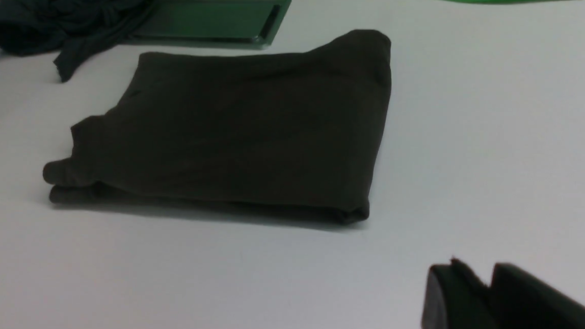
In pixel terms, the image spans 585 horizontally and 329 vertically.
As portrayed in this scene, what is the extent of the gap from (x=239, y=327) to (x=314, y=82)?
26.5 cm

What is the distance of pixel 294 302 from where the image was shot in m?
0.38

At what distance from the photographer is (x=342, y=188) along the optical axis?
40.4 cm

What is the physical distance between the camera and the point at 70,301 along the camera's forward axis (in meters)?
0.42

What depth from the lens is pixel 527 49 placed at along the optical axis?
1.670ft

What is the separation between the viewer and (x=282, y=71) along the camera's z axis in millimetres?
521

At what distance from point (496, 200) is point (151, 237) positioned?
1.045ft

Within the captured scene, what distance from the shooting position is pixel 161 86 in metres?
0.56

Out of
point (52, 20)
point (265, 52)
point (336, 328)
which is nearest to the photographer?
point (336, 328)

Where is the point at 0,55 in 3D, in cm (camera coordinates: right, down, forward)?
(-43.3, -16.1, 70.1)

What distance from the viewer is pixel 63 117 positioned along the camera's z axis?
1.905 feet

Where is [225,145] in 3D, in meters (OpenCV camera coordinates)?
(-0.068, -0.019, 0.470)

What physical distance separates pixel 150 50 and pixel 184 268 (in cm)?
35.0

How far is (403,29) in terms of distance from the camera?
0.57 m

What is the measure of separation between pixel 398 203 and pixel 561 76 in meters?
0.23

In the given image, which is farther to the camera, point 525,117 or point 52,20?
point 52,20

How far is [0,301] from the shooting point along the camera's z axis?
1.412 ft

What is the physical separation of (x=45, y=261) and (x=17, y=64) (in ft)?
1.19

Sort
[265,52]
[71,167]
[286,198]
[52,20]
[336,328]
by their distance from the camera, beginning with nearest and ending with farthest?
[336,328]
[286,198]
[71,167]
[265,52]
[52,20]

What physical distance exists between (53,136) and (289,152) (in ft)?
1.00

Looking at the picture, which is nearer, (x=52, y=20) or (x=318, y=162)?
(x=318, y=162)

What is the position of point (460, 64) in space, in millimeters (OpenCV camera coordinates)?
(186, -111, 513)

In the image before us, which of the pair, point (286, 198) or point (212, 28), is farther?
point (212, 28)
